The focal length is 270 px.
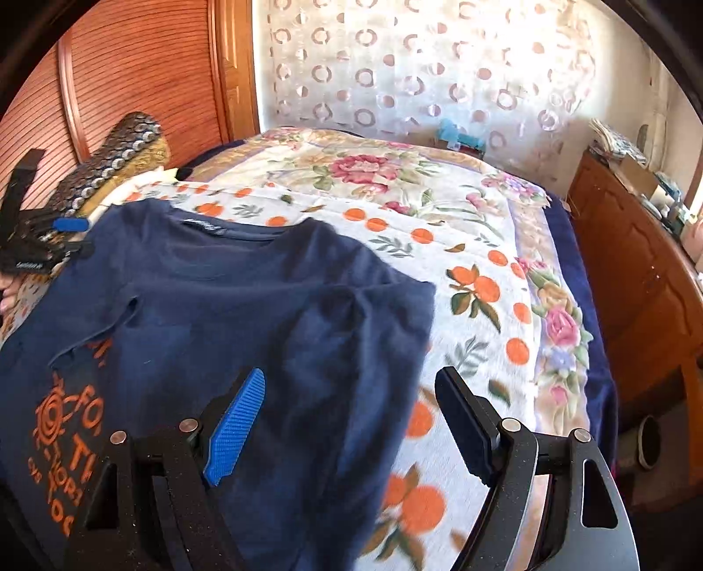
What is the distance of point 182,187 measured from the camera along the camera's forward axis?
0.292 m

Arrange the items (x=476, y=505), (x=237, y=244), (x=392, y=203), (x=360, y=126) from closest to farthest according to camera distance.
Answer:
(x=476, y=505), (x=237, y=244), (x=392, y=203), (x=360, y=126)

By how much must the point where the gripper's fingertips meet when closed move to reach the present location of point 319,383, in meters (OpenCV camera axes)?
(-0.018, 0.006, 0.005)

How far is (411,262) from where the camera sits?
0.668 ft

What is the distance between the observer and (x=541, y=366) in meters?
0.426

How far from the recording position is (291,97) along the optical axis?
5.163 feet

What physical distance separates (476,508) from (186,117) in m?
1.291

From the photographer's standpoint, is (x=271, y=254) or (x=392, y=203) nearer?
(x=271, y=254)

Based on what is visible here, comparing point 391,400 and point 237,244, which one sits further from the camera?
point 237,244

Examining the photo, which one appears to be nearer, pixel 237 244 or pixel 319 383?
pixel 319 383

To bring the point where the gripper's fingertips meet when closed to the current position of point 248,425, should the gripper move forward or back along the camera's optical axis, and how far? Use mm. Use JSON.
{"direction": "back", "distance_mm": 39}

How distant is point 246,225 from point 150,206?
0.134 metres

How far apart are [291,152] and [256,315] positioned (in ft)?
3.272

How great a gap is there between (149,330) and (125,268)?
0.267 ft

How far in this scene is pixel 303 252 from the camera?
19.4 cm

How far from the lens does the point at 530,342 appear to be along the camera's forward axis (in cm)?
16.0

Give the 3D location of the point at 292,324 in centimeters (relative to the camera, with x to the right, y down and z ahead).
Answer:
(-3.4, 1.4, 15.6)

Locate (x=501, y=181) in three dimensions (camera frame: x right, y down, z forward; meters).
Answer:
(0.591, -0.471, 0.896)

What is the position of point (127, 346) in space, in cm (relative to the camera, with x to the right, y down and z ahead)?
(-14.4, 3.0, 13.0)

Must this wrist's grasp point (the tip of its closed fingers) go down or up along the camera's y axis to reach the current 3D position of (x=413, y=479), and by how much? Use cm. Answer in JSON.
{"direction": "down", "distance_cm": 5.3}

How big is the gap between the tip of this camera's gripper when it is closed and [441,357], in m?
0.057

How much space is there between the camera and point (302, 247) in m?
0.197

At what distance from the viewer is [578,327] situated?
0.475m

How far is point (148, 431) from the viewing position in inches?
4.20

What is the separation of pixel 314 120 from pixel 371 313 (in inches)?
80.02

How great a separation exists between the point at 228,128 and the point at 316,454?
1396 millimetres

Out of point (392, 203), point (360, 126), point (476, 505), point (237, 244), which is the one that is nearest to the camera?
point (476, 505)
